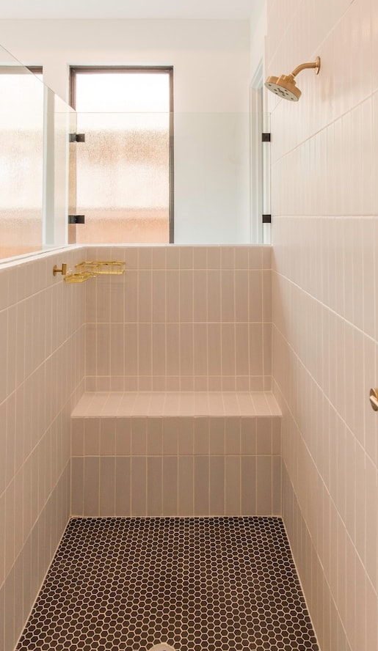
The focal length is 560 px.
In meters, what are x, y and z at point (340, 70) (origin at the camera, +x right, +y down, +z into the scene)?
(0.35, -0.58, 1.26)

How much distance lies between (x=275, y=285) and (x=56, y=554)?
137cm

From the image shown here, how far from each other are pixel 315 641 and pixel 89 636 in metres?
0.63

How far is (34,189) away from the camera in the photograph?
6.87ft

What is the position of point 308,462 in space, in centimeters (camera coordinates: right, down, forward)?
(37, 42, 174)

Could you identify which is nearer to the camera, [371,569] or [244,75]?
[371,569]

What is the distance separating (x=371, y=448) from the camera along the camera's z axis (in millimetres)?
1090

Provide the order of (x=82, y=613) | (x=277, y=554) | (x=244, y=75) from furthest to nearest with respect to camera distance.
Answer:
(x=244, y=75)
(x=277, y=554)
(x=82, y=613)

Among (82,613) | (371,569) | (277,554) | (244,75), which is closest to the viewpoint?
(371,569)

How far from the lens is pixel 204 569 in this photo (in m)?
1.94

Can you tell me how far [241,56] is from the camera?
382 centimetres

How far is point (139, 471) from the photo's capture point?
7.62 feet

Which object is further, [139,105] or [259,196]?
[139,105]

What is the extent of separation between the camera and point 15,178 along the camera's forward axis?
74.0 inches

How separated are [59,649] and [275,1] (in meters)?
2.45

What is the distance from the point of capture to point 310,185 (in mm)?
1660

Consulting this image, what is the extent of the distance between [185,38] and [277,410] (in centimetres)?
281

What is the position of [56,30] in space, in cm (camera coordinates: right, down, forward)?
(-92, -205, 385)

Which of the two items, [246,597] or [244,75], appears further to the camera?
[244,75]

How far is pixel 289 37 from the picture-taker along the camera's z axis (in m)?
1.97

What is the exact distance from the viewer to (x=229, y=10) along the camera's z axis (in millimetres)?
3595

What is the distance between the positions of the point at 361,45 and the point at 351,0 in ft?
0.53

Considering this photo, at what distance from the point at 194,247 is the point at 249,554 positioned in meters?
1.32
